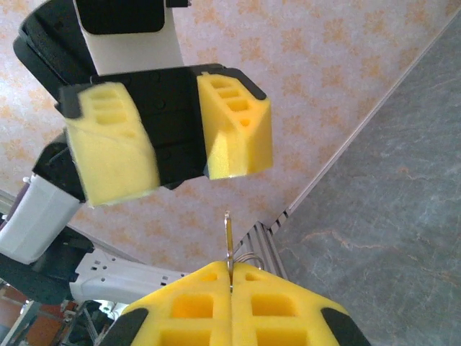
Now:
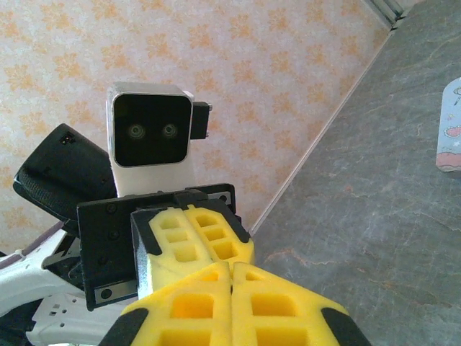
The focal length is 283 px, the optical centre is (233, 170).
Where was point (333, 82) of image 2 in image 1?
[392, 55]
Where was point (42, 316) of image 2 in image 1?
[84, 270]
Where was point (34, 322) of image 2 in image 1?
[77, 274]
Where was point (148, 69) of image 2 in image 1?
[194, 36]
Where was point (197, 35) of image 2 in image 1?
[245, 0]
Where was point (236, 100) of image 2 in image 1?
[283, 71]
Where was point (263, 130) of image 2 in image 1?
[309, 105]
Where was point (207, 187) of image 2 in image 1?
moved
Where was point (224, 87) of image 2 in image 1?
[271, 57]
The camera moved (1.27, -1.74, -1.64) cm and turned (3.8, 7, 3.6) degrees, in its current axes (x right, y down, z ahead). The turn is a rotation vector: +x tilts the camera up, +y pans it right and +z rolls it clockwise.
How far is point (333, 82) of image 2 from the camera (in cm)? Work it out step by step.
In image 1: (392, 55)
Lens distortion: small
Without the rotation = (392, 55) rotated by (-3.8, -7, -3.6) degrees = (340, 74)
Parallax in y = 74 − 82 = -8 px, too small to triangulate
Depth by eye ≈ 71.9 cm
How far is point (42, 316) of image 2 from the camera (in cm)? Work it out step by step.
In image 1: (84, 270)
Lens distortion: small
Without the rotation = (84, 270) rotated by (-3.8, -7, -3.6) degrees = (39, 312)
Parallax in y = 312 − 316 = -4 px, too small to triangulate
Depth by eye ≈ 38.7 cm
